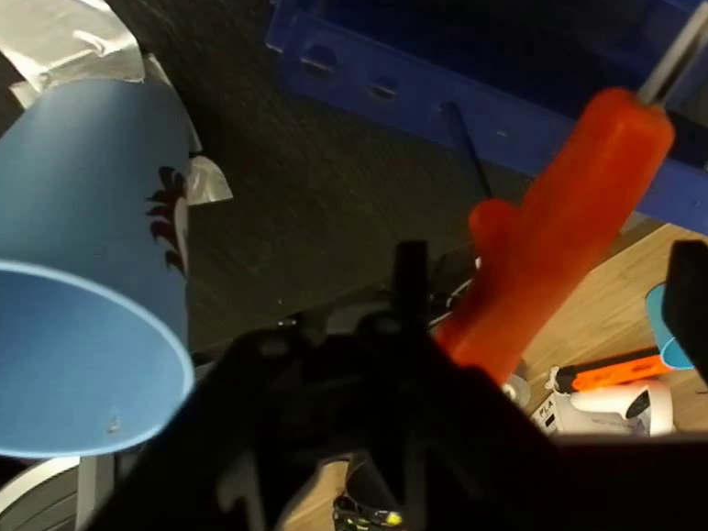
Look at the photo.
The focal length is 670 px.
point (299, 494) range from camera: 117 millimeters.
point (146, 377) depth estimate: 233 millimeters.
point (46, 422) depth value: 234 millimeters.
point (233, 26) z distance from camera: 275 millimeters.
